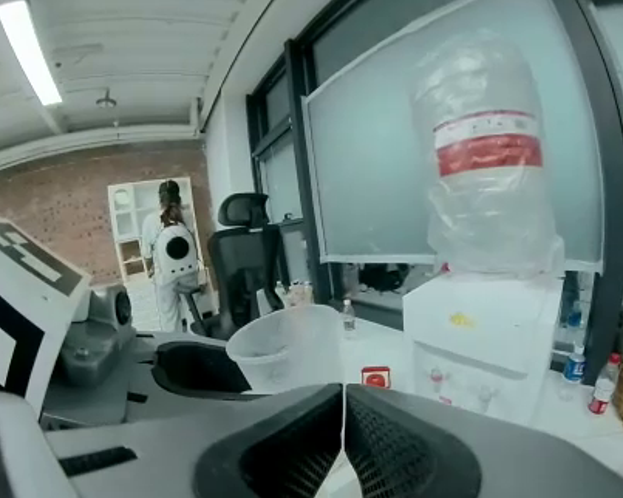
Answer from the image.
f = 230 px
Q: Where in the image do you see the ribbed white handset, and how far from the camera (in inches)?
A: Can't see any ribbed white handset
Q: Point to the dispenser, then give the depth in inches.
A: (490, 328), 12.0 in
